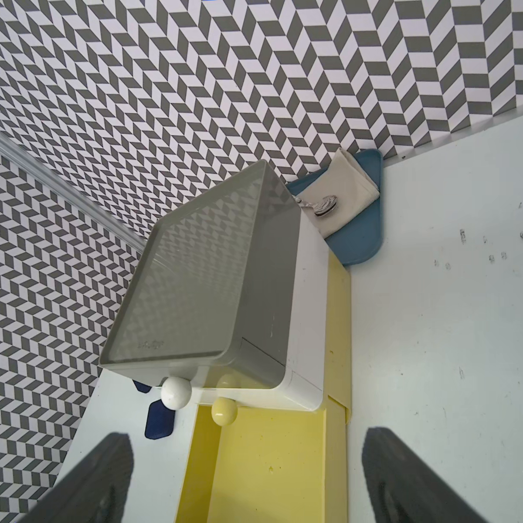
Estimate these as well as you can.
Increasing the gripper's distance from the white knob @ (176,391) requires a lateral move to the right.
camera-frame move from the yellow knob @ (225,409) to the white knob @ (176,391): 1.7 inches left, 1.3 inches up and 1.6 inches back
